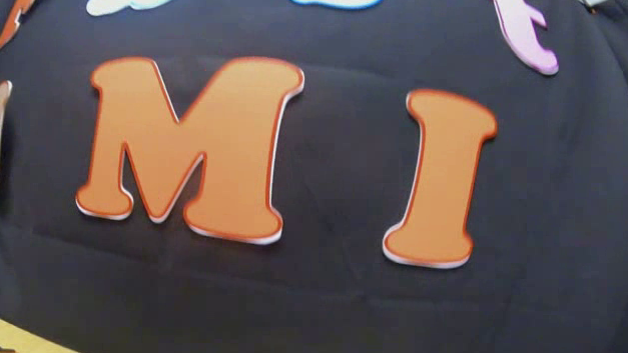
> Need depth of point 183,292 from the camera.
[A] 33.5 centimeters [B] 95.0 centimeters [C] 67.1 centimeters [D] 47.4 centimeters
D
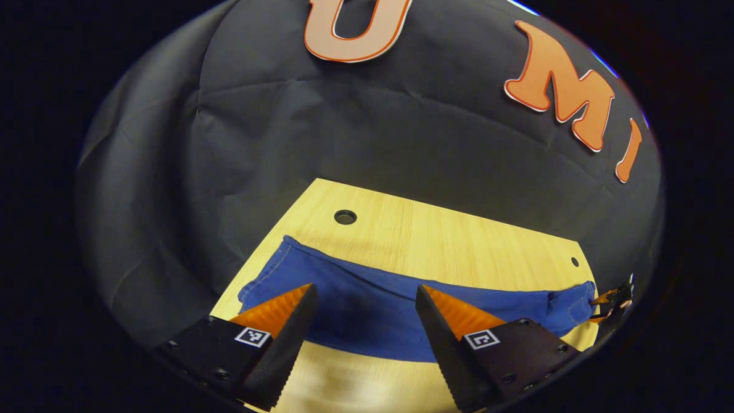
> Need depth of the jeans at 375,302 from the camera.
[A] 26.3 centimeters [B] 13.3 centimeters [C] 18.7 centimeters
A
